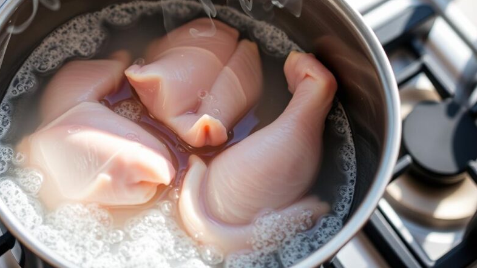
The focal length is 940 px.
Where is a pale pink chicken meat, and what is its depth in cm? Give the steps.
Position in the image: (263, 164)
Edge pixels: (201, 240), (333, 78)
Apparent size = √((333 - 201)² + (240 - 78)²) = 209 px
True size ≈ 17.0 cm
Distance from the camera = focal length · true size / apparent size = 940 · 17.0 / 209 = 76.5 cm
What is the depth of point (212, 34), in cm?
85.1
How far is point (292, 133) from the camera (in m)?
0.77
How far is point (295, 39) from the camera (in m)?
0.85
